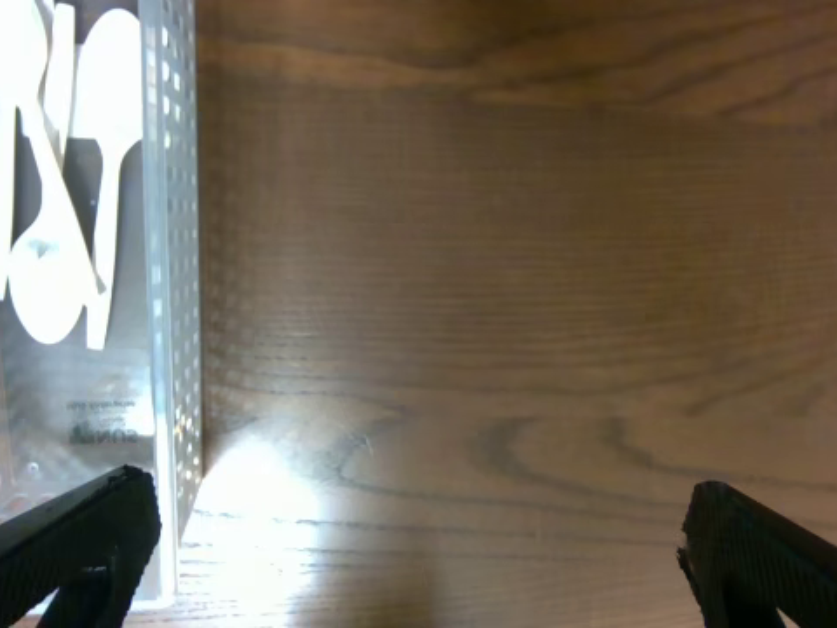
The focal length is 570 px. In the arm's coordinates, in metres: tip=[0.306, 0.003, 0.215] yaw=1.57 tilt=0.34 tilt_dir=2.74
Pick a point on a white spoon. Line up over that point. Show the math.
White spoon: at (110, 63)
Going straight down, the gripper lands at: (363, 325)
Gap right in the picture ≈ -0.125 m
Gap up in the picture ≈ 0.134 m
Picture right, in the arm's axes = (cos(yaw), sin(yaw)) = (cos(1.57), sin(1.57)) = (0.001, 1.000)
Picture up, in the arm's axes = (-sin(yaw), cos(yaw)) = (-1.000, 0.001)
Move = gap right × picture right + gap up × picture up = -0.125 × (0.001, 1.000) + 0.134 × (-1.000, 0.001) = (-0.134, -0.125) m
Goal = tip + move = (0.306, 0.003) + (-0.134, -0.125) = (0.172, -0.122) m
Length of the move = √((-0.134)² + (-0.125)²) = 0.183 m
Lined up before the move (within 0.02 m)? 0.183 ≥ 0.02, so no
